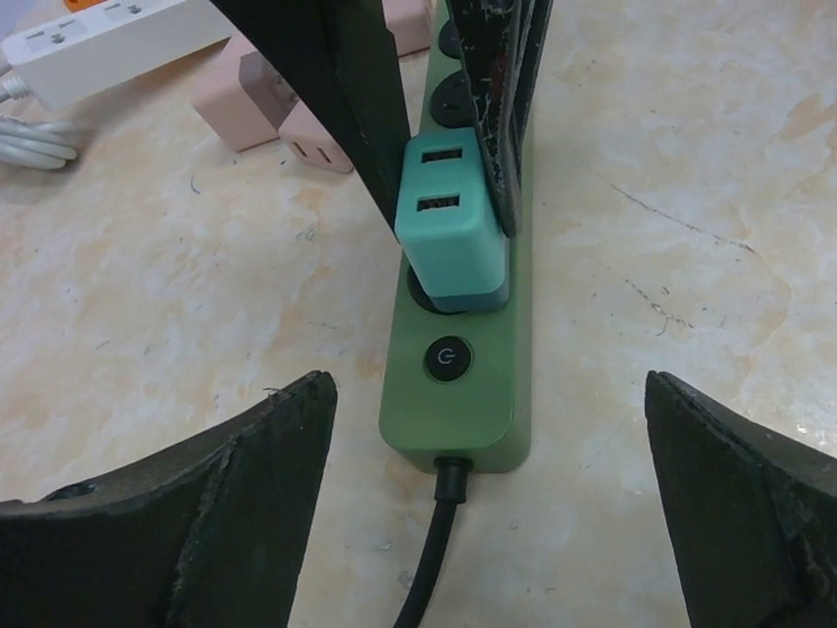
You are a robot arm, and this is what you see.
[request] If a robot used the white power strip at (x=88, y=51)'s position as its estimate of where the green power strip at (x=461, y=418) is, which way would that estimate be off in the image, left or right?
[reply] Left.
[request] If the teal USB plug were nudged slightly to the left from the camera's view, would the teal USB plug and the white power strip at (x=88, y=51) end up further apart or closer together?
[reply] Closer together.
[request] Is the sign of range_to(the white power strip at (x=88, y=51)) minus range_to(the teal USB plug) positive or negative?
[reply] Positive.
